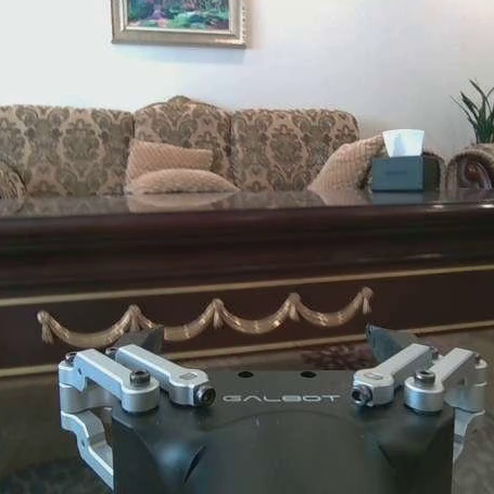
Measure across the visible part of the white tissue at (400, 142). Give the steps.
Real span ≈ 8.8 cm
Edge pixels: (386, 143), (423, 142)
Span in pixels = √((423 - 386)² + (143 - 142)²) = 37 px
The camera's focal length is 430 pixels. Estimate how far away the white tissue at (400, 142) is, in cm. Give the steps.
Depth = focal length · real span / span in pixels = 430 · 8.8 / 37 = 102.3 cm
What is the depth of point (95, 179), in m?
2.227
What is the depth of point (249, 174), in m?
2.375
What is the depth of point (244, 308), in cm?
58.7
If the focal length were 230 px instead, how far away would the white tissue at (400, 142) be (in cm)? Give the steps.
Depth = focal length · real span / span in pixels = 230 · 8.8 / 37 = 54.7 cm
